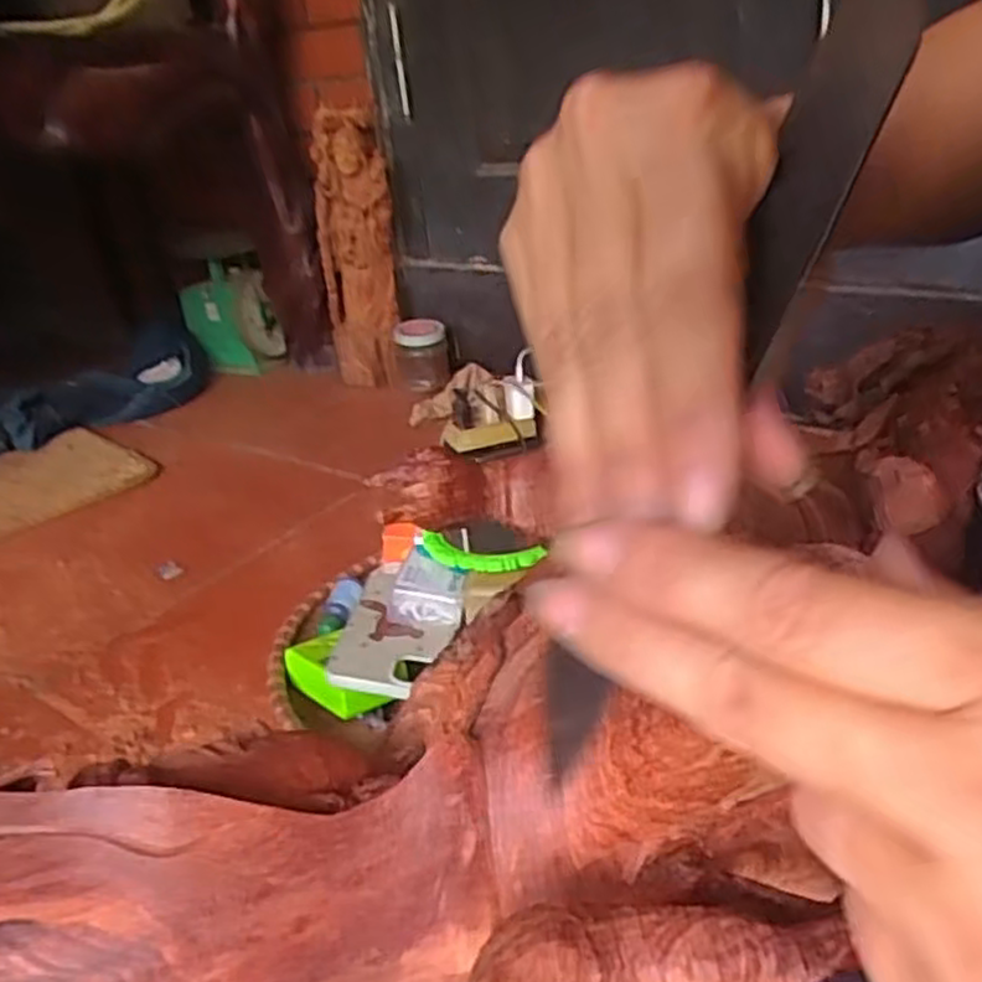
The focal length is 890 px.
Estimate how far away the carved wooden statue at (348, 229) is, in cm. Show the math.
Endpoints: (344, 107), (371, 386)
True size ~ 38.7 cm
Apparent size = sqrt((371 - 344)**2 + (386 - 107)**2) = 280 px
Distance from the camera = focal length * true size / apparent size = 890 * 38.7 / 280 = 123.0 cm
